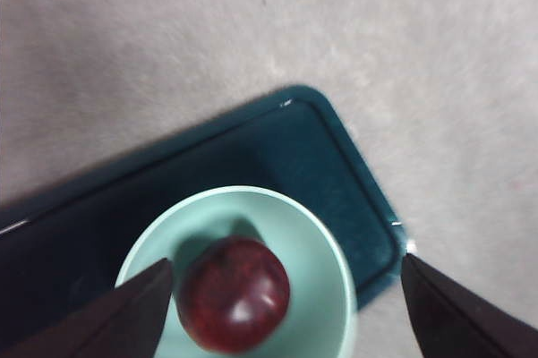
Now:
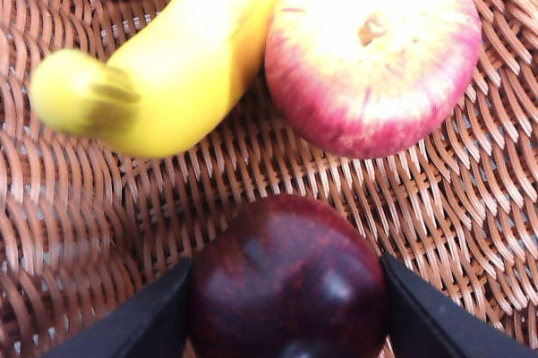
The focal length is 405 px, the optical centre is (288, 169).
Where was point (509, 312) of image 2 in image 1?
out of view
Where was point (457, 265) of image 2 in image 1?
out of view
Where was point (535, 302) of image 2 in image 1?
out of view
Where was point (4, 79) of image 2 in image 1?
out of view
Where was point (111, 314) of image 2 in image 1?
on the gripper
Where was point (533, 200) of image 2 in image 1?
out of view
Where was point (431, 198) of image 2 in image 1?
out of view
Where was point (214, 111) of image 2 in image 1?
out of view
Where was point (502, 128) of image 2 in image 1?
out of view
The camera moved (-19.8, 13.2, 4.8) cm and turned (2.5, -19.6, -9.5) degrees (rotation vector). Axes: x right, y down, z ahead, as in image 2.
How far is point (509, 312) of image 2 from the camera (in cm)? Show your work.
Match in image 1: out of view, so can't triangulate
Depth by eye ≈ 15.9 cm
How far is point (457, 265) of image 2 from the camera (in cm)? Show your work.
Match in image 1: out of view, so can't triangulate
Depth by eye ≈ 16.8 cm
